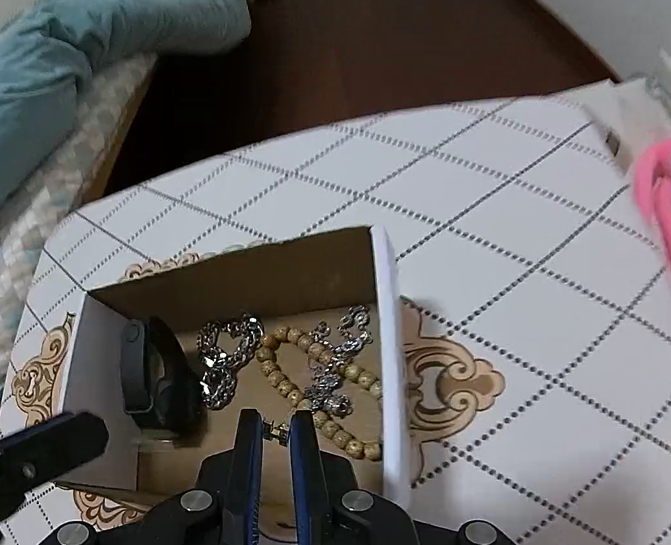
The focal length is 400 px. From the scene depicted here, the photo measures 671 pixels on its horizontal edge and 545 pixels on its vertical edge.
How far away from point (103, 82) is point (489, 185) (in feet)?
2.235

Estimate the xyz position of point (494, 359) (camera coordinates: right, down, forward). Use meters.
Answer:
(0.087, 0.044, 0.200)

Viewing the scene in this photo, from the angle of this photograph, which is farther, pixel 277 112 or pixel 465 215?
pixel 277 112

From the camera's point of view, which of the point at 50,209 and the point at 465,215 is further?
the point at 50,209

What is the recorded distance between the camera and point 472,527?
0.067 m

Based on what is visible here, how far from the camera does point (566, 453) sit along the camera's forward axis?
165mm

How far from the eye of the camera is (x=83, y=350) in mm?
196

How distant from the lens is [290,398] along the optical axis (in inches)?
8.35

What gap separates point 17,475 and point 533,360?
9.27 inches

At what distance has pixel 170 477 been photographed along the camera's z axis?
0.209 meters

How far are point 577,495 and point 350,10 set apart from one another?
5.455 ft

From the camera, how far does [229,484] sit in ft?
0.255

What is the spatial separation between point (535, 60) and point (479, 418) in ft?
3.891

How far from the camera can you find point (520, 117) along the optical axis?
277 mm

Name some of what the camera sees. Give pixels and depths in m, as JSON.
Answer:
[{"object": "small earring", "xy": [276, 431], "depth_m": 0.204}]

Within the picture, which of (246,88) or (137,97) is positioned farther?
(246,88)

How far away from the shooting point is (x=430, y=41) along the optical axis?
3.638 ft

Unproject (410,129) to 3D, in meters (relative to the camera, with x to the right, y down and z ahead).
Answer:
(0.061, -0.112, 0.297)
